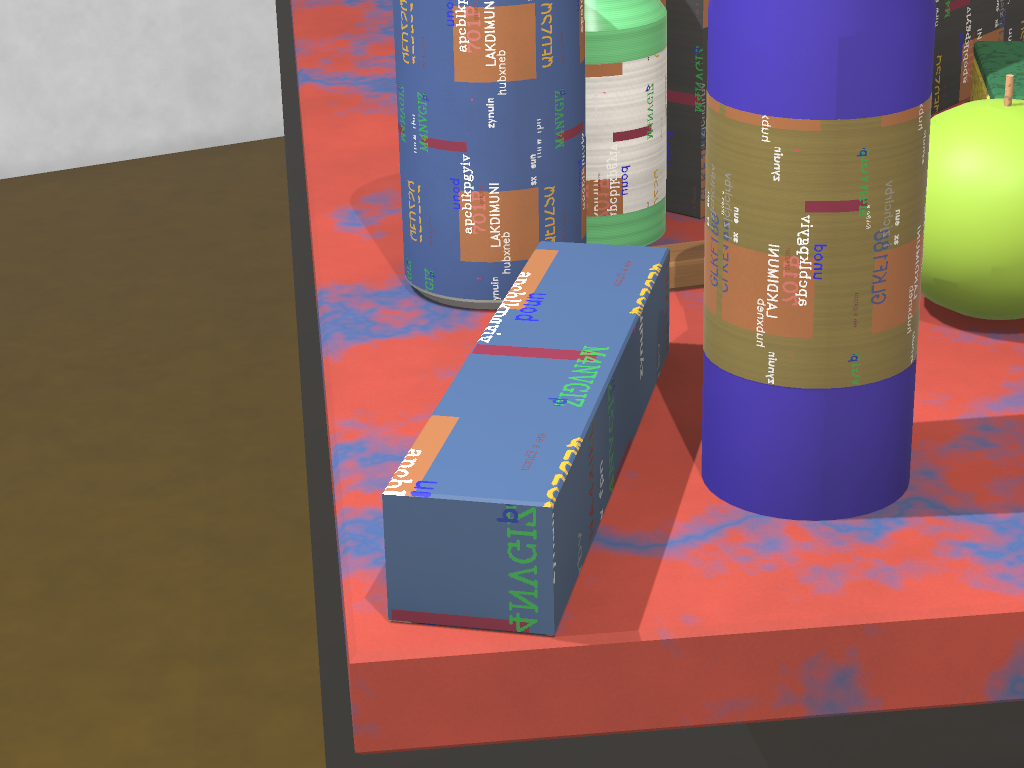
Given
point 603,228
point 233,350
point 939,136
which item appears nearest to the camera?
point 939,136

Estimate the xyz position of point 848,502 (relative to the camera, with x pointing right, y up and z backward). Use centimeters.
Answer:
(9.3, -3.3, -59.1)

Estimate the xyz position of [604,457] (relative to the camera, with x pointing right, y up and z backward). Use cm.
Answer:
(2.6, -2.0, -59.2)

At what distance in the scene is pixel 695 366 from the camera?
0.696 meters

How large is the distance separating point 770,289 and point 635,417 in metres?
0.089

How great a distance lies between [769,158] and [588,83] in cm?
22.6

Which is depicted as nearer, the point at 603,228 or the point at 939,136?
the point at 939,136

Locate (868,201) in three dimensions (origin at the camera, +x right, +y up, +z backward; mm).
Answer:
(93, 48, -557)

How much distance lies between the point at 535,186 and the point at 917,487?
18.8 cm

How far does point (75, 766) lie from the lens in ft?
7.172

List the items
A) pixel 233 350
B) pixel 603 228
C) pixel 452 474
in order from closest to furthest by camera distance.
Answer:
pixel 452 474 < pixel 603 228 < pixel 233 350

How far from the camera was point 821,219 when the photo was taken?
0.557m

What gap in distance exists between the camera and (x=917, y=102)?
1.825ft

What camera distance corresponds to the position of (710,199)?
57.9 centimetres

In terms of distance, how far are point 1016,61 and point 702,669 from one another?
1.458ft

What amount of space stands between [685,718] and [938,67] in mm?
487

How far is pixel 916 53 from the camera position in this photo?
0.550m

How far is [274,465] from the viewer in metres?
2.845

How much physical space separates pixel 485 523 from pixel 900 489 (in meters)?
0.139

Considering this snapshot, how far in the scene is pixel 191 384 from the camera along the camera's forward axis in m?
3.107

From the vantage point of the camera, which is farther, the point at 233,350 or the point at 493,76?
the point at 233,350

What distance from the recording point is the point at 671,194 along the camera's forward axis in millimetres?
837

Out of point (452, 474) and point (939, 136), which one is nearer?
point (452, 474)
